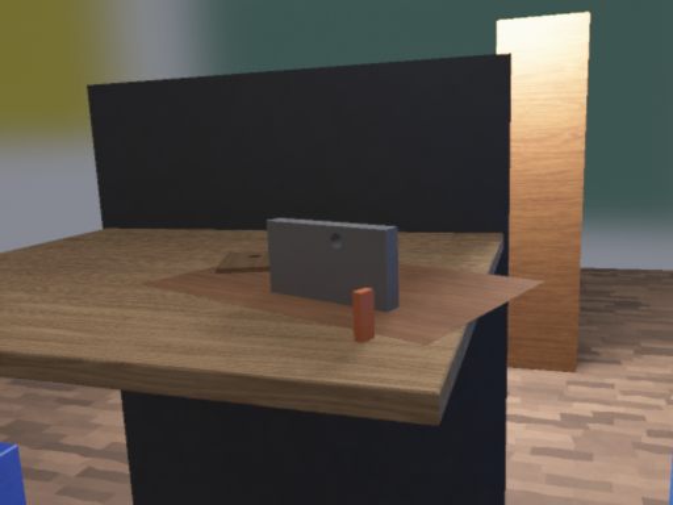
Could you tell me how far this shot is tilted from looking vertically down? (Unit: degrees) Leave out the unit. 79
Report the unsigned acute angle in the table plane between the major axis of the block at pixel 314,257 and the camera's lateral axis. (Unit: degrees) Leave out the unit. 38
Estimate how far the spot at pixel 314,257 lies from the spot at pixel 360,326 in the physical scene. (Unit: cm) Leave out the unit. 18.4
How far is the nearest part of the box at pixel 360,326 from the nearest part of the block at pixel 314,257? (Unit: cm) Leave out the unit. 8.8
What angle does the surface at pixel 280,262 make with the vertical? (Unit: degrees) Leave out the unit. 0
